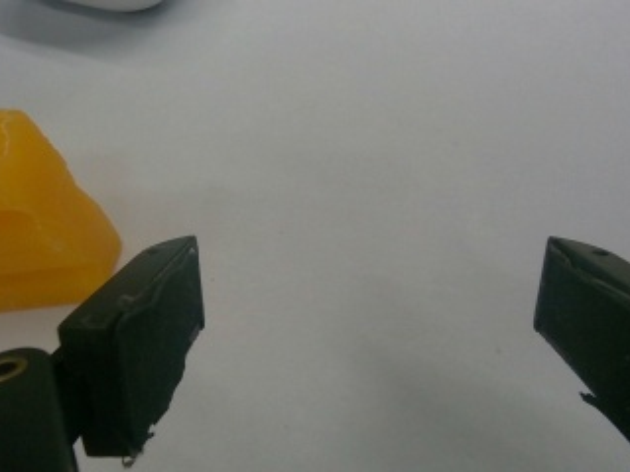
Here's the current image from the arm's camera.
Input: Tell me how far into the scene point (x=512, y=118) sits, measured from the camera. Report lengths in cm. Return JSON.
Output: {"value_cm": 19.9}
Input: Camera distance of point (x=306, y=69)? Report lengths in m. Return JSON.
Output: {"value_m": 0.222}
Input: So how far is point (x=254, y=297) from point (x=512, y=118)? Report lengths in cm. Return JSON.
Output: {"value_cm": 14.6}
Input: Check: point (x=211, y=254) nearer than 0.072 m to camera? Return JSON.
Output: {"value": false}
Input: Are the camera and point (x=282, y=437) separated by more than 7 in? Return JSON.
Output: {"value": false}
